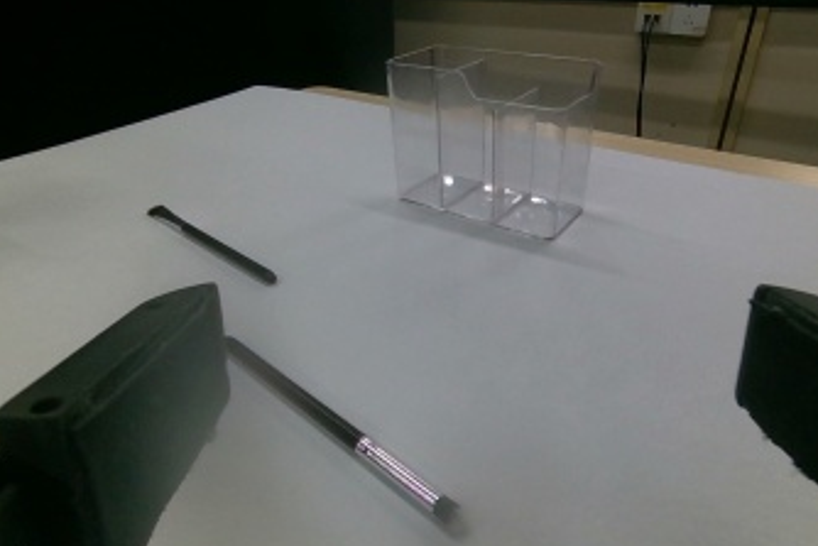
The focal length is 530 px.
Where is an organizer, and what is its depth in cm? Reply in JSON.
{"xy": [493, 108], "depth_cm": 31.6}
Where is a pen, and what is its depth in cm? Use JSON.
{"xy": [434, 503], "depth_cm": 18.6}
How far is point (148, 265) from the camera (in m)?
0.335
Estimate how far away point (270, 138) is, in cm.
53.5
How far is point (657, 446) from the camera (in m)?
0.205
